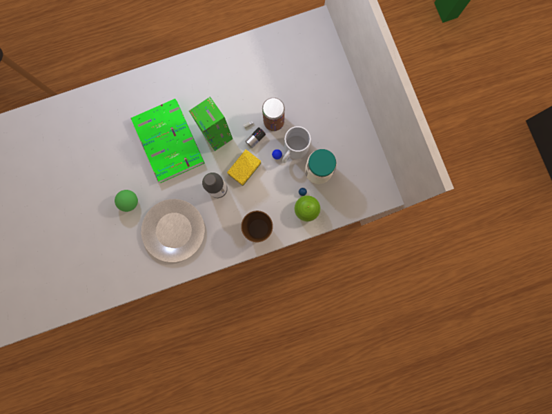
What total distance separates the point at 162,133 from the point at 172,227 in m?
0.291

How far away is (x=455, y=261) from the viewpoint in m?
2.000

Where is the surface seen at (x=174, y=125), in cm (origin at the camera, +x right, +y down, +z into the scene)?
(-31.5, -25.3, 132.6)

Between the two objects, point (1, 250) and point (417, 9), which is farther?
point (417, 9)

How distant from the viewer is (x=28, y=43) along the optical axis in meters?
2.145

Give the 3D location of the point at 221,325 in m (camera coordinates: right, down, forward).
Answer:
(-0.249, 0.545, 1.972)

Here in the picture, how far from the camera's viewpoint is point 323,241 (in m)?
2.015

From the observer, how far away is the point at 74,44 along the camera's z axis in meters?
2.143

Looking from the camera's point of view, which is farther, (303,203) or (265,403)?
(265,403)

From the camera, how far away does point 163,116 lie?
132.9 cm

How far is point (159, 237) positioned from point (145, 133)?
32.5 centimetres

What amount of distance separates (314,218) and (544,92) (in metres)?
1.578

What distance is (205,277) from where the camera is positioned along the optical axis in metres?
1.999

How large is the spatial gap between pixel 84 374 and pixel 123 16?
5.695ft

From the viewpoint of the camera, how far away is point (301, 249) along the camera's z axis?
6.599 ft

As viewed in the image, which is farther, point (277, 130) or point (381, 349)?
point (381, 349)

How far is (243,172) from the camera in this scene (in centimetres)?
130.4
